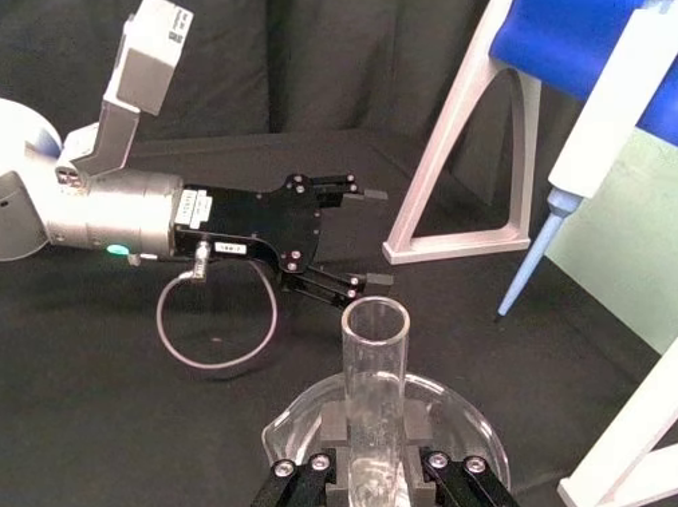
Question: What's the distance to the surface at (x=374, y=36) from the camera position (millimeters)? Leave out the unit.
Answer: 739

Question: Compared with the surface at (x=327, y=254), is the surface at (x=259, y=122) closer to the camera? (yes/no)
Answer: No.

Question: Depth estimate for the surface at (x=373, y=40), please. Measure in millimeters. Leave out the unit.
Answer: 743

